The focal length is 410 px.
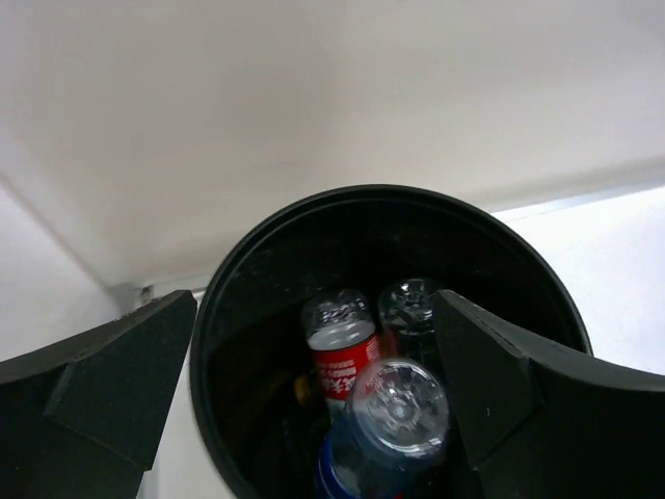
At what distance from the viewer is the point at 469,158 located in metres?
0.54

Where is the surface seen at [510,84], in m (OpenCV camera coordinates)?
(0.199, -0.193, 0.456)

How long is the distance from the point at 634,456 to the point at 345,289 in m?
0.32

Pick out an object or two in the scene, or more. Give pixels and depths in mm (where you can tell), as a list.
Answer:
- red-label bottle (341, 351): 354 mm
- bin (223, 343): 278 mm
- blue-label bottle (393, 428)
- plain clear bottle (411, 308)

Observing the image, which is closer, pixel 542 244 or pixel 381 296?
pixel 381 296

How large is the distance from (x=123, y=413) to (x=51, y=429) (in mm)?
26

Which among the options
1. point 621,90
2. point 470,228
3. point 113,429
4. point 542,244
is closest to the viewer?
point 113,429

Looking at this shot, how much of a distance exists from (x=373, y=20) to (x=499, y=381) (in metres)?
0.36

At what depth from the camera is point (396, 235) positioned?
1.079 ft

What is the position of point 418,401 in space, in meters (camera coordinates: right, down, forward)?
(0.047, 0.083, 0.230)

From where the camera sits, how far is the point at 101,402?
86 mm

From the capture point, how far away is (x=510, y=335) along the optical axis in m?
0.10

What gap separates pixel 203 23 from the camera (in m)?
0.33

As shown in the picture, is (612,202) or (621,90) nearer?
(621,90)

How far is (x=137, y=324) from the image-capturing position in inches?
4.11

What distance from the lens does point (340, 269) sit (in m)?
0.35

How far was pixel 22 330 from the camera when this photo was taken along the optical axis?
0.38 metres

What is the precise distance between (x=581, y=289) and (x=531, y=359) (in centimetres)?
56.2
